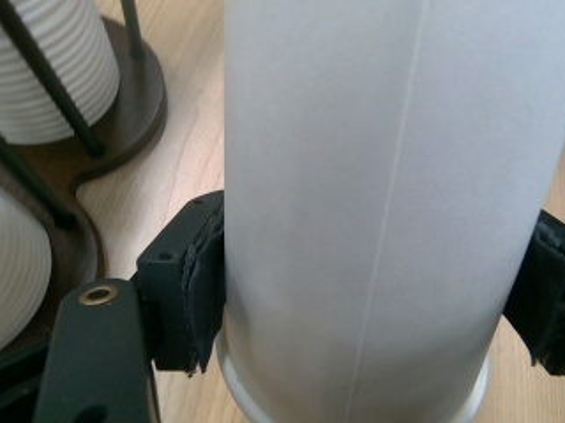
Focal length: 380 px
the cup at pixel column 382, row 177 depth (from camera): 5 centimeters.
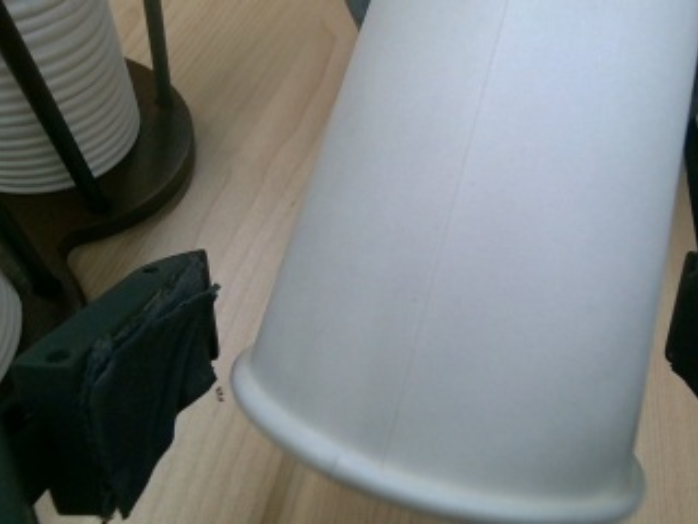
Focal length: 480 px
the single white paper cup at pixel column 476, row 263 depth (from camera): 5 centimeters.
